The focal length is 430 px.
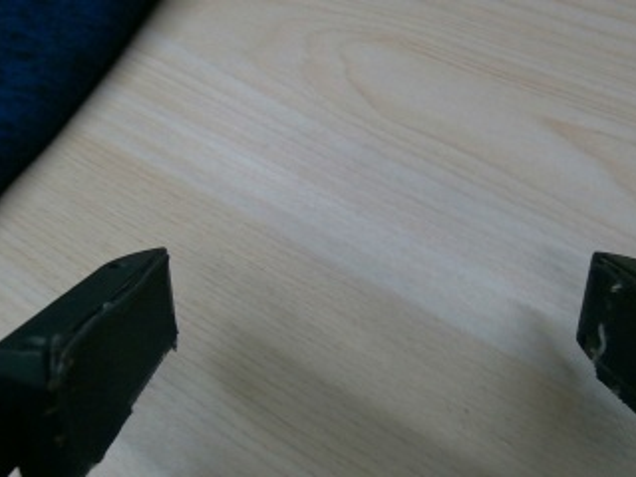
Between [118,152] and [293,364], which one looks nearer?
[293,364]

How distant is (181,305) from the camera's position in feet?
0.394

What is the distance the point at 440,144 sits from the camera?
0.427 ft

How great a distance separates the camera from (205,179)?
0.135 metres

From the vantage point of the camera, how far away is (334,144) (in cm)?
13.5

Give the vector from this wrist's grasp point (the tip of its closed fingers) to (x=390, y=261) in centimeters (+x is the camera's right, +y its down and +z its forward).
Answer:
(0.6, 0.0, 0.6)

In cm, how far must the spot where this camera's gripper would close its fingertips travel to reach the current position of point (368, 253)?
0.8

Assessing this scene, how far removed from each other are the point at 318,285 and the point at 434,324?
0.105 feet

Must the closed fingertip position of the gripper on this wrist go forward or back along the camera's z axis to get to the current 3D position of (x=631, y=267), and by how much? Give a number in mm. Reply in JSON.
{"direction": "back", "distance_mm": 38}

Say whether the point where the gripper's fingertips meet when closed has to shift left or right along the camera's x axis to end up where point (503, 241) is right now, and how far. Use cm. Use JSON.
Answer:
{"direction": "right", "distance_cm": 3.7}

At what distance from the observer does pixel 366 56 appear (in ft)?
0.482

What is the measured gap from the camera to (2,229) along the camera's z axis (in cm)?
13.6

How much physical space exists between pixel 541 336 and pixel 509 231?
29 mm

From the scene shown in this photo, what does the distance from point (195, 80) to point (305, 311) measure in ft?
0.298

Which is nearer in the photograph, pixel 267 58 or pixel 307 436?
pixel 307 436

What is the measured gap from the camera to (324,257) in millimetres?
120

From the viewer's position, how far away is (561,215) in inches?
4.60

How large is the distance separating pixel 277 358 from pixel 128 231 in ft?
0.196

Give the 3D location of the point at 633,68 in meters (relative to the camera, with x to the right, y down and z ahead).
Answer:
(0.101, -0.055, 0.133)

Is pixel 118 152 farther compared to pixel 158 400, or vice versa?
pixel 118 152

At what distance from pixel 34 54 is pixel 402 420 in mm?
167

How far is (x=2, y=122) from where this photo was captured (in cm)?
14.6

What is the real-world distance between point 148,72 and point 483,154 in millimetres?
118

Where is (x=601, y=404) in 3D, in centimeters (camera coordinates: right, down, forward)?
(6.7, 3.9, 9.8)

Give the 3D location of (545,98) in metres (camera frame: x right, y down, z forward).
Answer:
(0.072, -0.044, 0.132)
